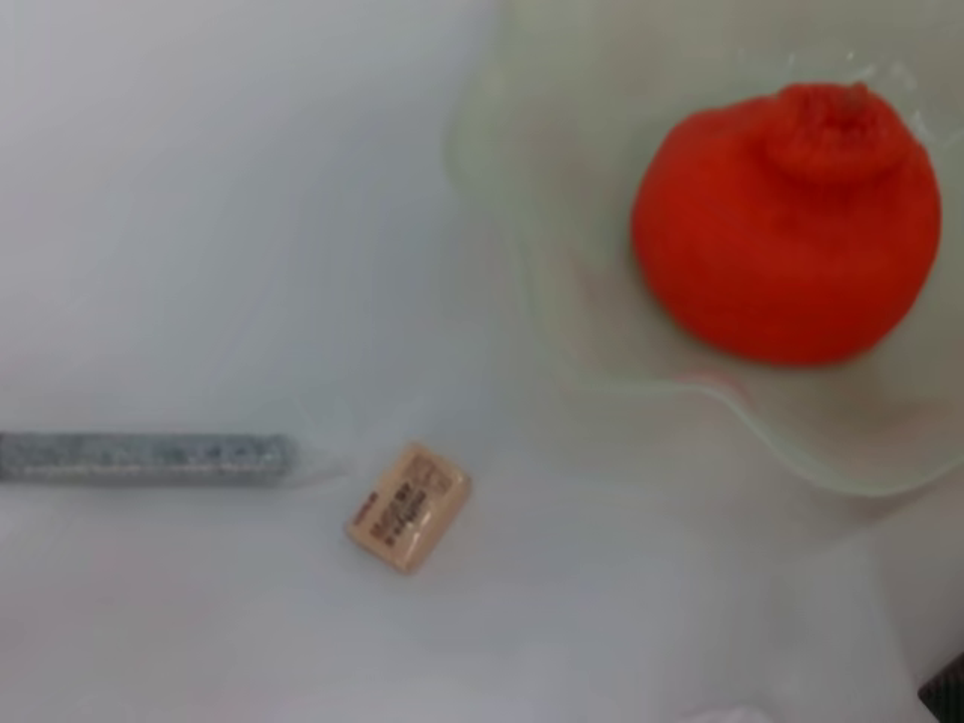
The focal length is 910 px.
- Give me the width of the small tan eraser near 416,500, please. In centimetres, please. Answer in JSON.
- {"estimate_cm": 2.2}
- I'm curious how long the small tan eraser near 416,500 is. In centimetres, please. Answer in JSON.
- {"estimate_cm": 3.2}
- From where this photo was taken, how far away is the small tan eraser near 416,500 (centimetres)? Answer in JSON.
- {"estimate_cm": 25.4}
